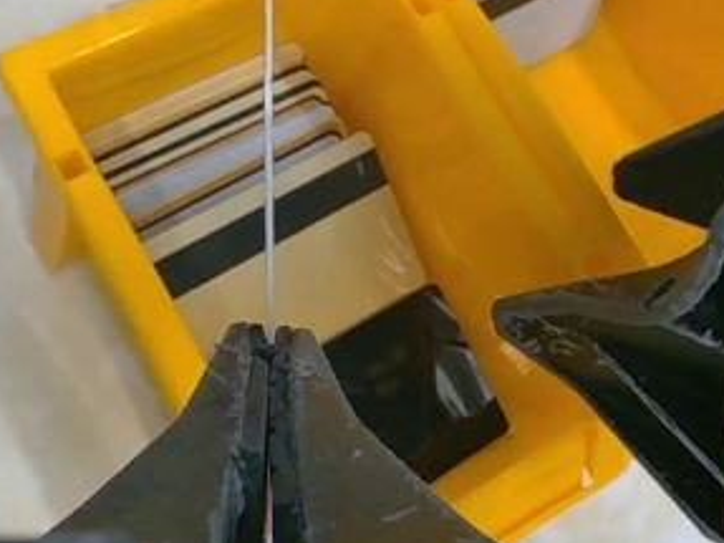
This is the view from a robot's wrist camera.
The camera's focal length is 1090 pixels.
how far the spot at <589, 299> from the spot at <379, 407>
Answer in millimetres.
113
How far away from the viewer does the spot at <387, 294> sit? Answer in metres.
0.344
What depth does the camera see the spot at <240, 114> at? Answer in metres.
0.336
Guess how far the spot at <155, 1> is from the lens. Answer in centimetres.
28.3
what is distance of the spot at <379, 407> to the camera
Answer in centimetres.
33.7
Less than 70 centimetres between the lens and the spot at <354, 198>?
Yes
